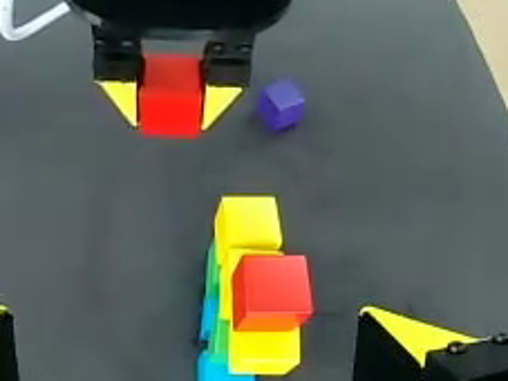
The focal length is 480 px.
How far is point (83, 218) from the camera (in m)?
0.34
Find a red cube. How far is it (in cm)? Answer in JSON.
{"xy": [269, 283], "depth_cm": 20.4}
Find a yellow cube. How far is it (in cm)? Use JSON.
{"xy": [256, 350], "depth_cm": 21.5}
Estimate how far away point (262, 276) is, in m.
0.20
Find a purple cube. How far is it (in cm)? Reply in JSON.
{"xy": [280, 104], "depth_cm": 39.6}
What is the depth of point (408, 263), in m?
0.34
